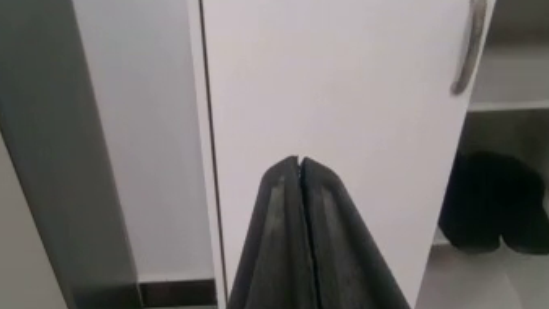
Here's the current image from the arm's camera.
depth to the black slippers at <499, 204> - 692 mm
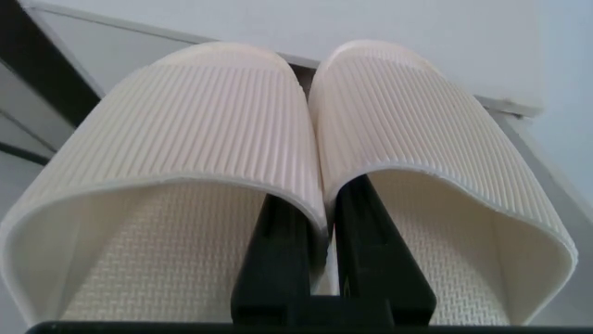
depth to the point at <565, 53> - 370 mm
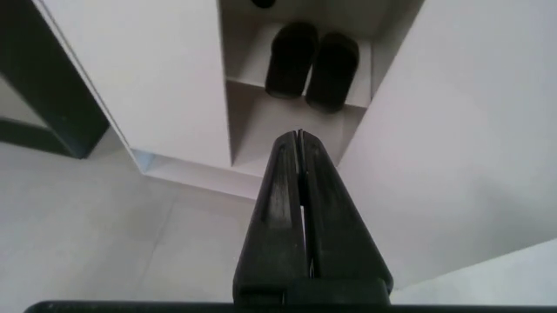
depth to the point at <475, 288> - 641 mm
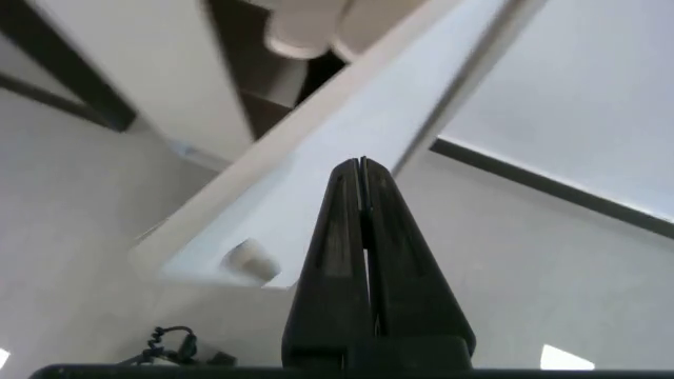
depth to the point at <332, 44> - 397 mm
